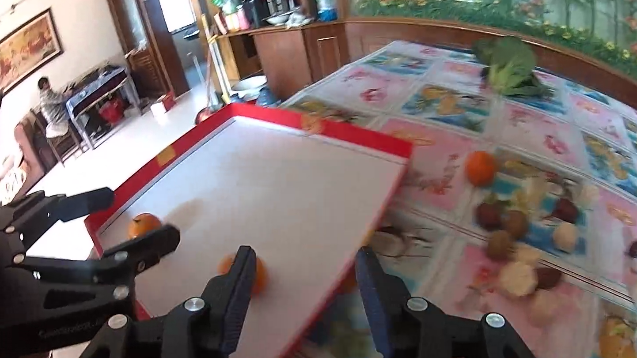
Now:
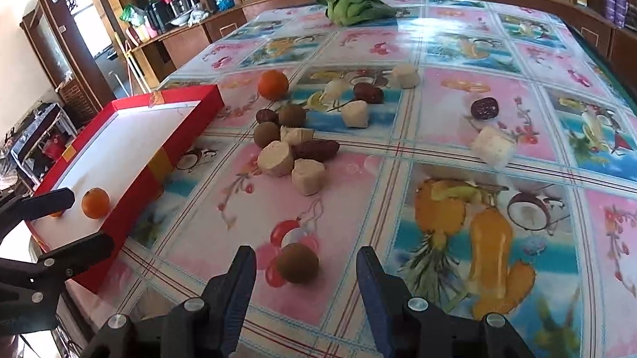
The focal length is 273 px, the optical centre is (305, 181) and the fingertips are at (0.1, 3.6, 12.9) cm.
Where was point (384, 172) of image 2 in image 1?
[586, 307]
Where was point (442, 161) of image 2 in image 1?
[614, 299]
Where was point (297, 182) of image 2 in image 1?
[542, 316]
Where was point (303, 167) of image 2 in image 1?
[547, 301]
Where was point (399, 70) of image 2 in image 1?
[584, 187]
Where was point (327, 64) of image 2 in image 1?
[515, 151]
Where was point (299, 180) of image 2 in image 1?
[546, 315]
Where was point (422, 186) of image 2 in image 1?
[605, 323]
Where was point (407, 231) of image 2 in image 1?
out of view
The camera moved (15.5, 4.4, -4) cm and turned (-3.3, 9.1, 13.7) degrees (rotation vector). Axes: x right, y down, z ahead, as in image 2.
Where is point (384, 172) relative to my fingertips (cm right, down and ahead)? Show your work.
Match in image 1: (586, 307)
Lens distortion: too large to triangulate
Estimated depth: about 17.9 cm
Right of the camera = (x - centre x) * depth / focal length = (384 - 305) * 17.9 / 273 = 5.2 cm
Down from the camera = (y - centre y) * depth / focal length = (172 - 181) * 17.9 / 273 = -0.6 cm
From the fingertips = (right, down, depth) - fingertips = (5.2, -0.6, 17.9) - (0.1, 3.6, 12.9) = (5.1, -4.2, 5.0) cm
Would closing now pinch that exact spot? no
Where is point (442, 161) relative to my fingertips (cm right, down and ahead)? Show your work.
Match in image 1: (614, 299)
Lens distortion: too large to triangulate
Estimated depth: about 17.2 cm
Right of the camera: about 9.5 cm
Down from the camera: about -1.4 cm
From the fingertips = (right, down, depth) - fingertips = (9.5, -1.4, 17.2) - (0.1, 3.6, 12.9) = (9.4, -5.0, 4.3) cm
Would closing now pinch that exact spot? no
